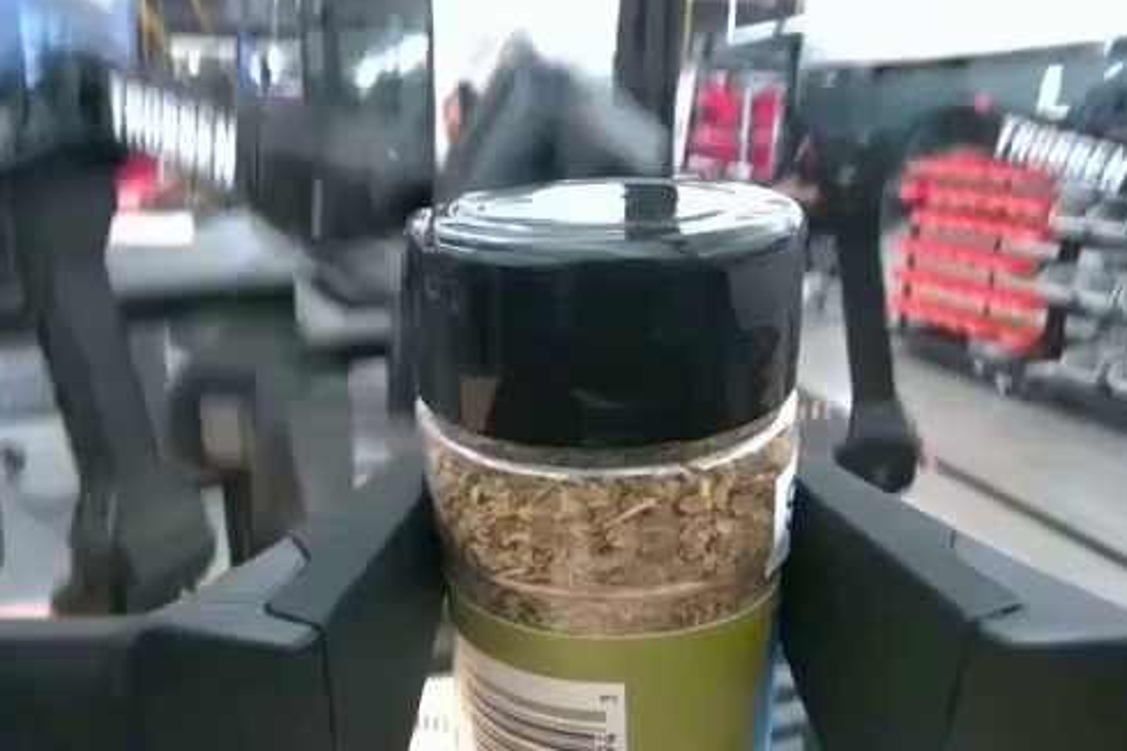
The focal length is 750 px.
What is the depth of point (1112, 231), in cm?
309.2
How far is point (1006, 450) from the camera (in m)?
2.861
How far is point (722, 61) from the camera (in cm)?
527.6
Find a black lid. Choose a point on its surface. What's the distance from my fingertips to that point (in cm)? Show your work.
Where the fingertips would meet: at (607, 473), depth ≈ 11.0 cm
Black lid: at (607, 291), depth ≈ 6.6 cm
Forward = object depth − fingertip depth = 6.6 − 11.0 = -4.4 cm
Right of the fingertips ≈ -0.4 cm
Down from the fingertips ≈ -2.4 cm
Distance = √(forward² + right² + down²) = √((-4.4)² + (-0.4)² + (-2.4)²) = 5.0 cm
